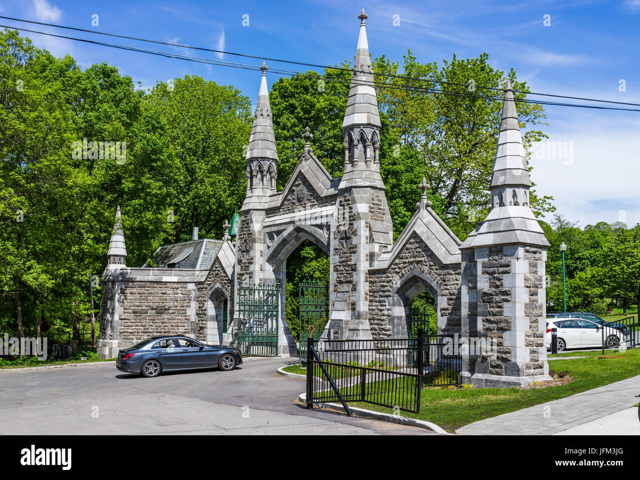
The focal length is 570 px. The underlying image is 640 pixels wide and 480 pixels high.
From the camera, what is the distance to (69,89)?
101 feet

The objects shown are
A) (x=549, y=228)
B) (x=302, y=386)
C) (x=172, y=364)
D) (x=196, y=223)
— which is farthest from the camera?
(x=549, y=228)

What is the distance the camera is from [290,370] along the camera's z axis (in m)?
17.7

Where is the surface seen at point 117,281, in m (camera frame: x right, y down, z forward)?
(-9.33, 1.93, 26.08)

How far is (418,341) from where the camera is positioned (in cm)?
973

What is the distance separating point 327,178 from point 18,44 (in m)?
16.8

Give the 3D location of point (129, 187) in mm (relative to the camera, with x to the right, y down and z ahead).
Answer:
(-9654, -2655, 28671)

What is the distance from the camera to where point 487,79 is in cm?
3117

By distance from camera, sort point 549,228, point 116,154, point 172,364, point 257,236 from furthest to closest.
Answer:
point 549,228, point 116,154, point 257,236, point 172,364

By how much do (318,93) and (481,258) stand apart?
20934 mm

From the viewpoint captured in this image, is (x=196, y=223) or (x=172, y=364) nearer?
(x=172, y=364)

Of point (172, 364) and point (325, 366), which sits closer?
point (325, 366)

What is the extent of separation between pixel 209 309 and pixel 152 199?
7.12 metres

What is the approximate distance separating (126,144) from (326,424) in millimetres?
23781

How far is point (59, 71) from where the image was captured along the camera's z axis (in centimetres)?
3042

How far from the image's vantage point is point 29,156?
2274 cm

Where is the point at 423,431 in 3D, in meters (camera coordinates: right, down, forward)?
(1.56, 2.87, 8.49)

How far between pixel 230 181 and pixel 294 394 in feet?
87.9

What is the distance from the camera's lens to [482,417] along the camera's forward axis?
29.8 feet

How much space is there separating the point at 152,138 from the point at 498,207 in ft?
68.6

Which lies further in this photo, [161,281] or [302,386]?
[161,281]

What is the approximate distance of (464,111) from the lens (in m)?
31.8
